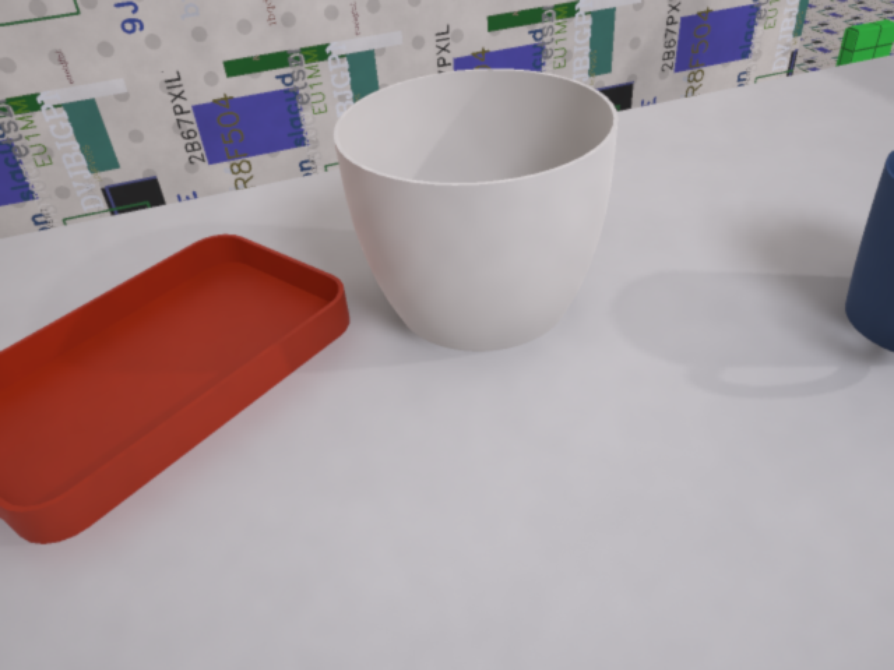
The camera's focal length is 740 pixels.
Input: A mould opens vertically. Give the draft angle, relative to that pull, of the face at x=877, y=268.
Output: around 2°
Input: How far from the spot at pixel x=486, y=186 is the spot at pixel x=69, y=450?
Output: around 26.8 cm
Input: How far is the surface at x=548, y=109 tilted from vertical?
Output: around 2°
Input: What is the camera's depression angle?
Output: around 39°
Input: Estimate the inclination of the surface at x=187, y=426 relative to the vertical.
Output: around 0°
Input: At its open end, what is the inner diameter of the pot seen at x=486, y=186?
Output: around 15.4 cm
